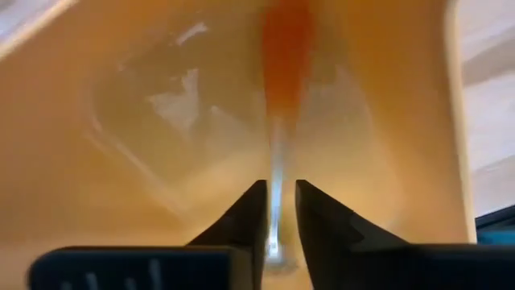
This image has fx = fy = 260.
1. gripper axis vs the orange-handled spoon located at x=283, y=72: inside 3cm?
No
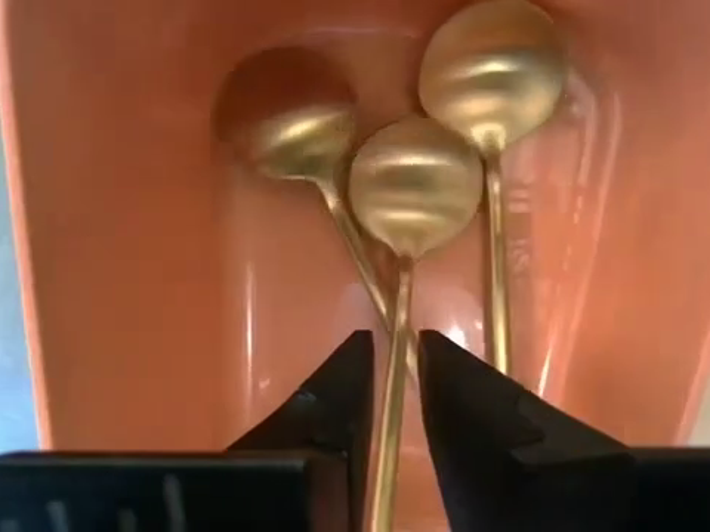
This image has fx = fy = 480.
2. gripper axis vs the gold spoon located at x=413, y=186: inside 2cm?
No
